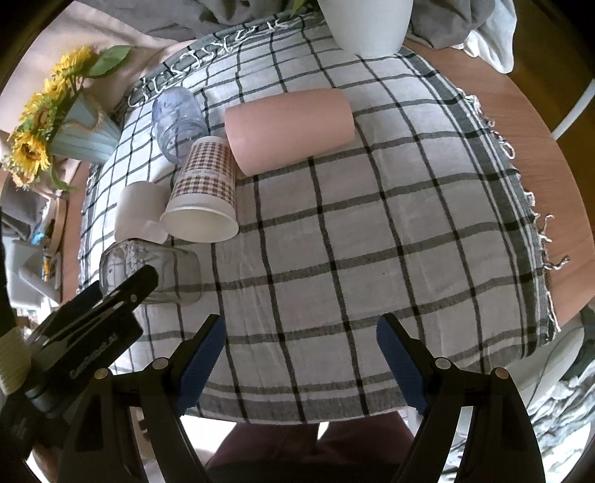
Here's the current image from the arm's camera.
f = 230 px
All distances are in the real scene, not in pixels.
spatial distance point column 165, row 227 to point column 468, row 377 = 24 centimeters
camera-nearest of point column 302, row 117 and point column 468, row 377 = Point column 468, row 377
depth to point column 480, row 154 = 17 centimeters
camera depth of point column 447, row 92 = 19 centimeters
